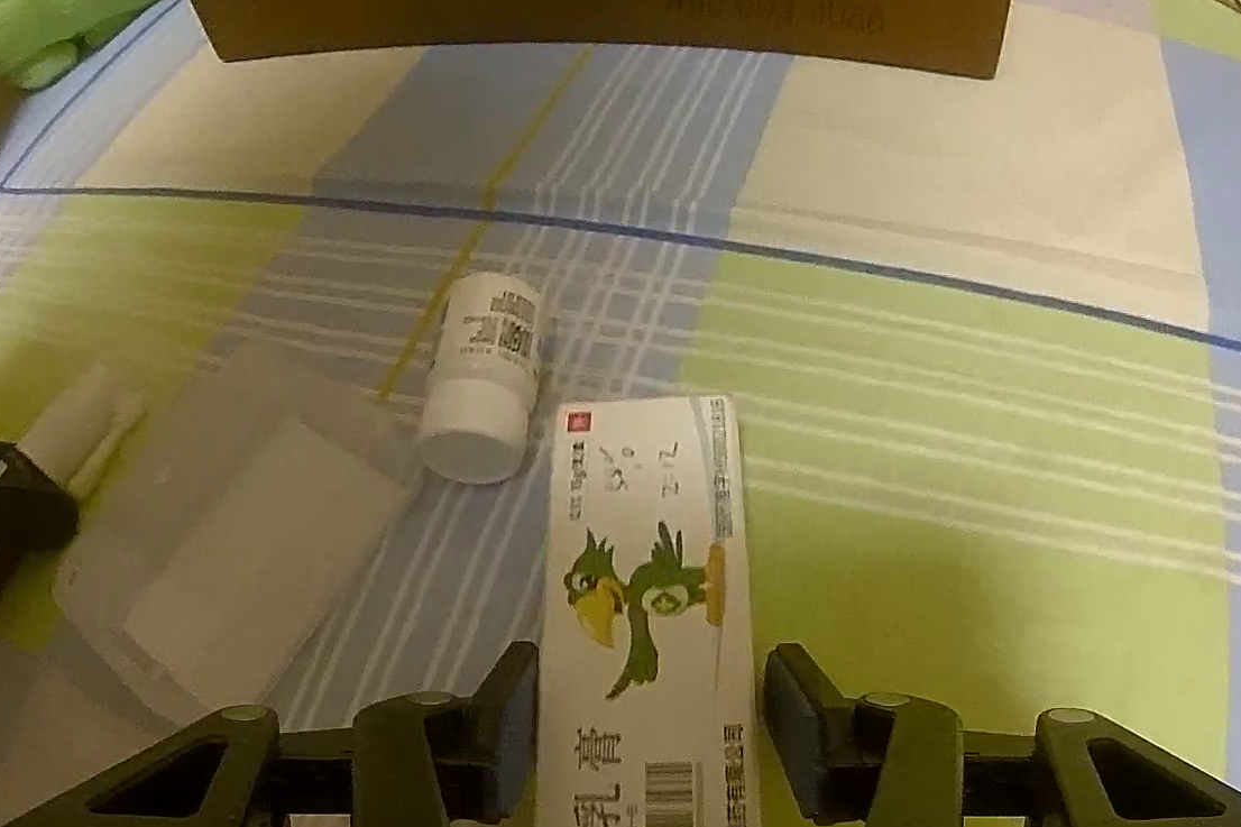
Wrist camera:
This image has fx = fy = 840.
Question: small white bottle visible? True or false?
Answer: True

Question: Is there a green bird in view? True or false?
Answer: True

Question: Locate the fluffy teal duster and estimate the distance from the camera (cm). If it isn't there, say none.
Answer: none

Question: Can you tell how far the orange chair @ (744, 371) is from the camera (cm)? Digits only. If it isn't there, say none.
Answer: none

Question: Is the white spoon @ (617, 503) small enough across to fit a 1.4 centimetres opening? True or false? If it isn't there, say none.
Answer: none

